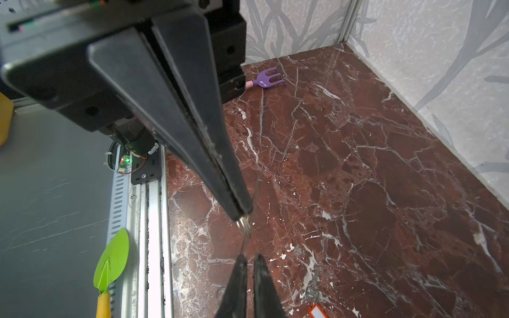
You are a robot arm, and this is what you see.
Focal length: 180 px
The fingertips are 29 centimeters off the table.
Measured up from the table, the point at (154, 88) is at 36 centimeters.
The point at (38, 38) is 37 centimeters above the table.
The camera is 40 centimeters above the table.
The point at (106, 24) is 37 centimeters above the table.
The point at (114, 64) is 36 centimeters above the table.
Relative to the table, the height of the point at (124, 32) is 37 centimeters.
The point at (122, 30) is 37 centimeters above the table.
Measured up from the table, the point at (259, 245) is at 0 centimeters.
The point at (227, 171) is 34 centimeters above the table.
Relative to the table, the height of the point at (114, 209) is 0 centimeters.
